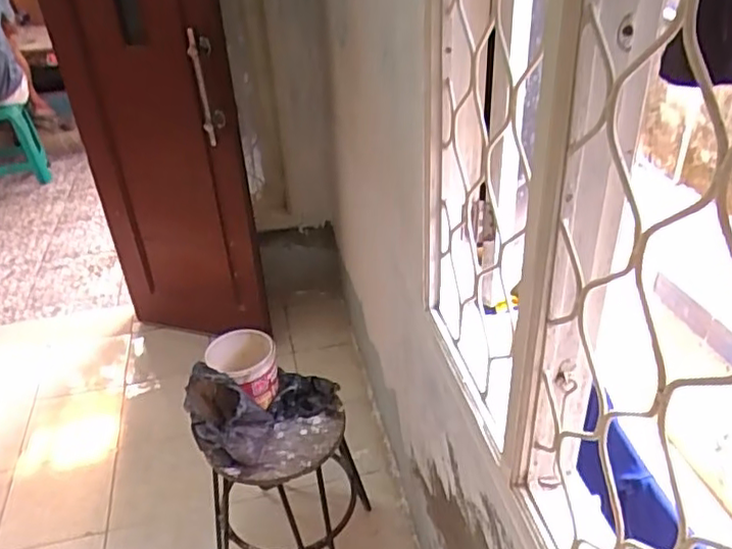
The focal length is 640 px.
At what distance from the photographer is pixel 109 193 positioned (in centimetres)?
223.0

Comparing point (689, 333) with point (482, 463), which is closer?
point (482, 463)

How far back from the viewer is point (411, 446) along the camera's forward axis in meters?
1.66

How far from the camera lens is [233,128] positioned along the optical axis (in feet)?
6.67

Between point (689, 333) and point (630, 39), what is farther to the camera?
point (689, 333)

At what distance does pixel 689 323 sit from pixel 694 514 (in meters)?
0.57

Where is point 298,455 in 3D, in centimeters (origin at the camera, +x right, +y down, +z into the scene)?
(-14.8, 40.0, 141.5)

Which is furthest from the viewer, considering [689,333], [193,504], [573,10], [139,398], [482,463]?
[139,398]

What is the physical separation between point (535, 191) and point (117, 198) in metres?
1.90

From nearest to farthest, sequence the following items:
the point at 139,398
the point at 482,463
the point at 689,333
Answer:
the point at 482,463 → the point at 689,333 → the point at 139,398

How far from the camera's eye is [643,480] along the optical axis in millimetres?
1132

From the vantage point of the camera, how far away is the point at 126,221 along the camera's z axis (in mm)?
2312

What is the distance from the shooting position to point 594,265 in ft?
2.43

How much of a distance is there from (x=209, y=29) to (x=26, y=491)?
1457mm

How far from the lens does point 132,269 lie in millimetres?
2514

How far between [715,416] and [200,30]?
182.3cm

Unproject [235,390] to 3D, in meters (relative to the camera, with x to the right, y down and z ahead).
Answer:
(-0.277, 0.246, 1.363)

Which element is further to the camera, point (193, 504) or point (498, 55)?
point (193, 504)

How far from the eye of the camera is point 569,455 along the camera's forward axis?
950 mm

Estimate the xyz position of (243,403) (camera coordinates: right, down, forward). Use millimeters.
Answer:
(-257, 271, 1347)

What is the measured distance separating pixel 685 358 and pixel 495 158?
41.29 inches

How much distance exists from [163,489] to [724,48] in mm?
1979

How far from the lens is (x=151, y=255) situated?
237.5 centimetres
